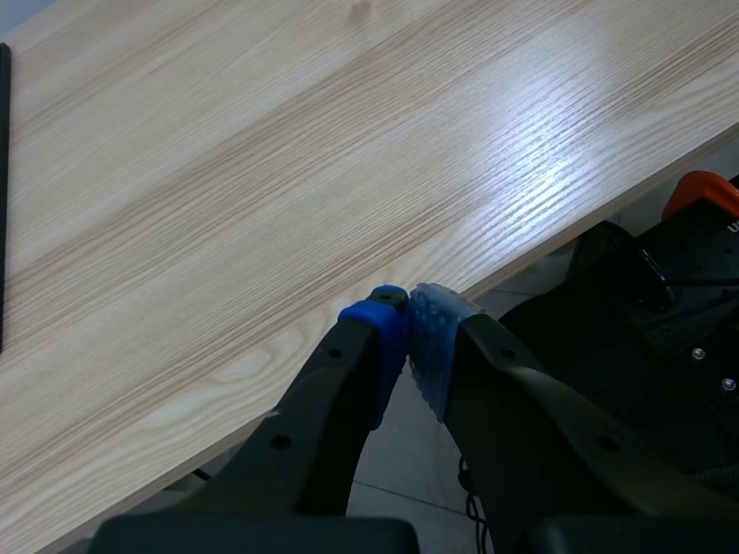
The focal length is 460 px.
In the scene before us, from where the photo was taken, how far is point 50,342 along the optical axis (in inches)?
11.58

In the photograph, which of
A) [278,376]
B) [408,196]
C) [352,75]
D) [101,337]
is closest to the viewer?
[278,376]

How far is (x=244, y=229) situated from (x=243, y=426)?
0.401ft

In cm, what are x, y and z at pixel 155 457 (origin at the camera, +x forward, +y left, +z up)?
(23.4, 11.3, -8.9)

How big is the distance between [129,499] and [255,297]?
0.122m

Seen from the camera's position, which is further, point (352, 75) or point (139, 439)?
point (352, 75)

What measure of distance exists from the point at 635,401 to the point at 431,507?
0.589 metres

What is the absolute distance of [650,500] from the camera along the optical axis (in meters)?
0.055

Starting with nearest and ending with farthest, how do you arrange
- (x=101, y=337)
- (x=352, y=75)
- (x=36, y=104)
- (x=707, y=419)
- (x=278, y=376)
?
(x=278, y=376)
(x=101, y=337)
(x=352, y=75)
(x=707, y=419)
(x=36, y=104)

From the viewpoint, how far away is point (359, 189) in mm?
271

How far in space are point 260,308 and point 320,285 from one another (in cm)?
3.7

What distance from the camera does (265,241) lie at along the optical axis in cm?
27.6

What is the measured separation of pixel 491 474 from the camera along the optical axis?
89 mm

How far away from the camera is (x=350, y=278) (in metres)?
0.246

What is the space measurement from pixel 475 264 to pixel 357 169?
0.100 m

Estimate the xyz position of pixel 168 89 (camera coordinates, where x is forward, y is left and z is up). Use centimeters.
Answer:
(38.3, 17.4, 16.8)

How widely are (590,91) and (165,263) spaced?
27.6 centimetres

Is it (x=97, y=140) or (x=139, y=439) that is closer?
(x=139, y=439)

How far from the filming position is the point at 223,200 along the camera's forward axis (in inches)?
11.92

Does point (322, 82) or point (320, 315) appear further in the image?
point (322, 82)

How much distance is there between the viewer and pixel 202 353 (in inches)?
9.98

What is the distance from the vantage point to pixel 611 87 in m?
0.249

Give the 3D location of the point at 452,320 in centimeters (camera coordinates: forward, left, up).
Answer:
(10.2, -1.8, -0.8)
